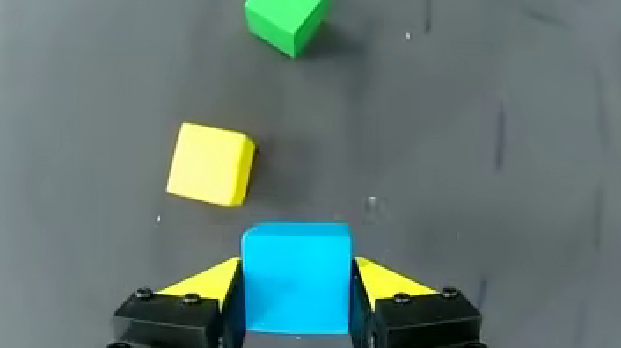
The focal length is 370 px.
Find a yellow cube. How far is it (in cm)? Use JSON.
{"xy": [211, 167], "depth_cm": 15.2}
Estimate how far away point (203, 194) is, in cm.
15.0
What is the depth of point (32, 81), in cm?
19.4
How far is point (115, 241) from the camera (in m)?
0.174
